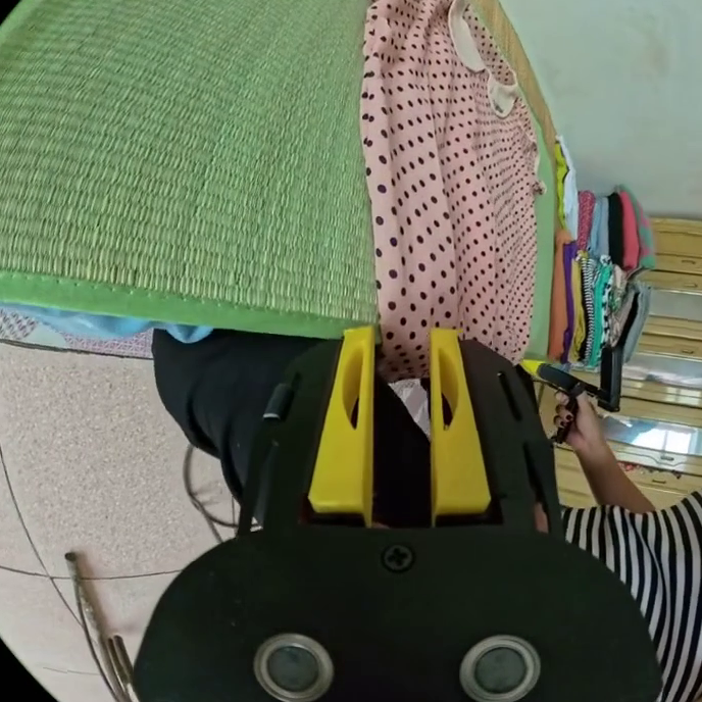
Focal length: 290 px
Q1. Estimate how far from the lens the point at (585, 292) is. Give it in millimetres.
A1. ~647 mm

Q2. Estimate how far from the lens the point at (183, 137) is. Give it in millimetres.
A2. ~100 mm

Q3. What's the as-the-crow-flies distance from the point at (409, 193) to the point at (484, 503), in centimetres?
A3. ~20.3 cm

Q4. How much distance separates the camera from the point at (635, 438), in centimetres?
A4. ~93.6 cm

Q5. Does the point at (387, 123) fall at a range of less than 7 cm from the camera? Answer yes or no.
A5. no

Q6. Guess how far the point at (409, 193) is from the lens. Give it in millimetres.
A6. ~191 mm

